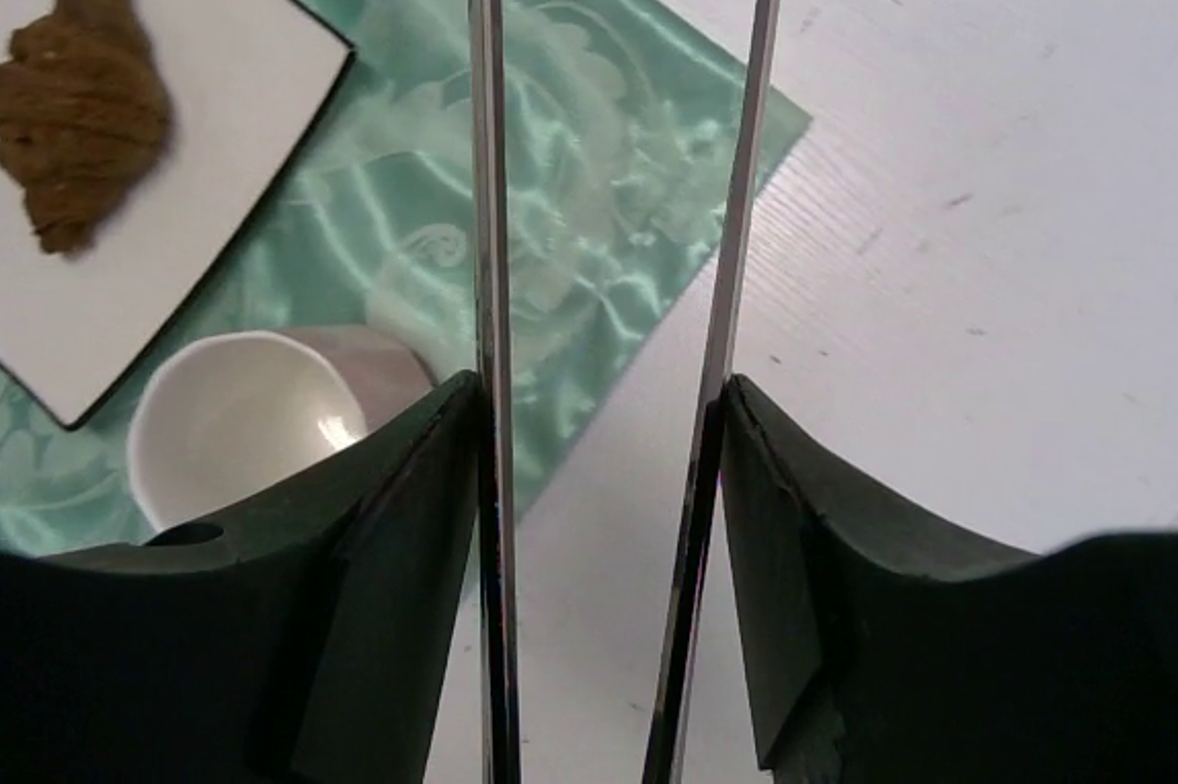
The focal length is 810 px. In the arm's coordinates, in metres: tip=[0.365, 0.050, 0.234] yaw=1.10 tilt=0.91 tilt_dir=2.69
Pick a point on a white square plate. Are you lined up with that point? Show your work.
White square plate: at (251, 66)
Spot straight below the gripper: (633, 353)
Gap right in the picture ≈ -0.172 m
Gap up in the picture ≈ 0.126 m
Picture right, in the arm's axes = (cos(yaw), sin(yaw)) = (cos(1.10), sin(1.10)) = (0.454, 0.891)
Picture up, in the arm's axes = (-sin(yaw), cos(yaw)) = (-0.891, 0.454)
Move = gap right × picture right + gap up × picture up = -0.172 × (0.454, 0.891) + 0.126 × (-0.891, 0.454) = (-0.190, -0.096) m
Target = tip + move = (0.365, 0.050) + (-0.190, -0.096) = (0.175, -0.046) m
Length of the move = √((-0.190)² + (-0.096)²) = 0.213 m
Lined up (within 0.02 m)? 0.213 ≥ 0.02, so no
